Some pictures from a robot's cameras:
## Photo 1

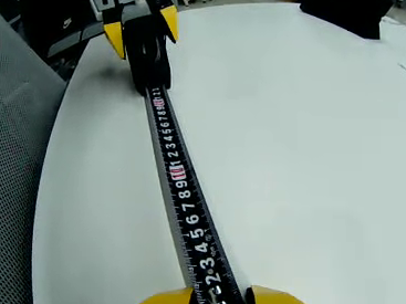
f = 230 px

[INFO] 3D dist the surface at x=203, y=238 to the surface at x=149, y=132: 12 centimeters
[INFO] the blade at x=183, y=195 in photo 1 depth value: 16 centimeters
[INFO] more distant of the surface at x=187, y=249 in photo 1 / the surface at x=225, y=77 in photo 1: The surface at x=225, y=77 in photo 1
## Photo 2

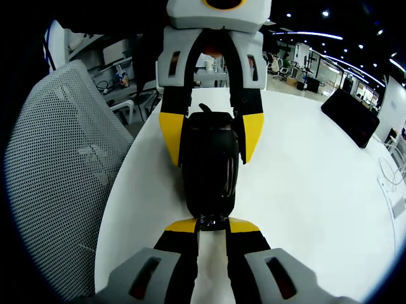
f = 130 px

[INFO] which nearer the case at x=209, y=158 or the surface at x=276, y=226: The case at x=209, y=158
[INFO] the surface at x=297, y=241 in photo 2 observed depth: 10 centimeters
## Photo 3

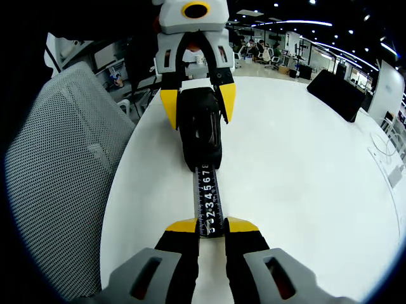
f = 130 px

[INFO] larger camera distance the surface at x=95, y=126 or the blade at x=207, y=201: The surface at x=95, y=126
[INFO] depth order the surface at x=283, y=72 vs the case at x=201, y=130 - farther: The surface at x=283, y=72
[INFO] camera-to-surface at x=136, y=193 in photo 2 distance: 15 centimeters
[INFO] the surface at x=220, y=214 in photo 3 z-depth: 12 centimeters
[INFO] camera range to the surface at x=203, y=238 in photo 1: 13 centimeters
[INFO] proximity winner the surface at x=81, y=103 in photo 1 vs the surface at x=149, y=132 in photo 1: The surface at x=149, y=132 in photo 1
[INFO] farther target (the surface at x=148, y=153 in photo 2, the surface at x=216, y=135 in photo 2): The surface at x=148, y=153 in photo 2
